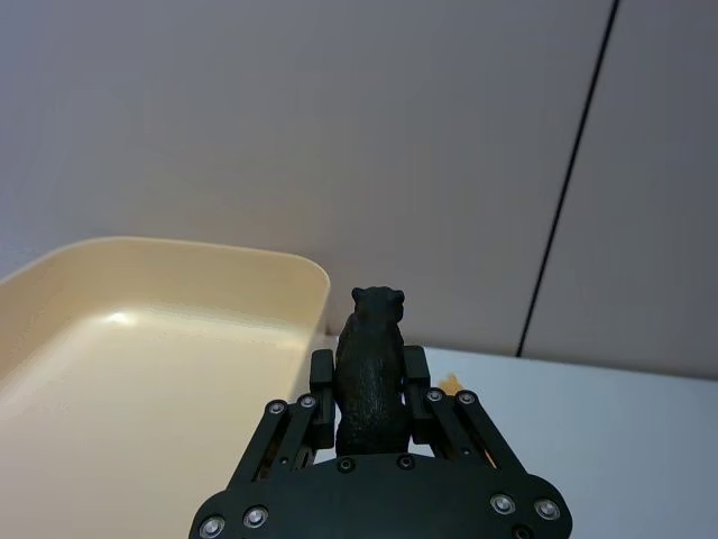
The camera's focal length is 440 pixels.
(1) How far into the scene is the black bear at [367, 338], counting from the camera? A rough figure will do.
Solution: The camera is 16 cm from the black bear at [367, 338].
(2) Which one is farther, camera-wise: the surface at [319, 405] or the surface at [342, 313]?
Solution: That would be the surface at [342, 313].
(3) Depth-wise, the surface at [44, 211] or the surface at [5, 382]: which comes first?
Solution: The surface at [5, 382].
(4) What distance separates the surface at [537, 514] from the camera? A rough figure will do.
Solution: Estimated at 10 cm.
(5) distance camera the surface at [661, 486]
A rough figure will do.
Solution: Approximately 31 cm.
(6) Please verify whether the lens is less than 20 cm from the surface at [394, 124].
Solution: no
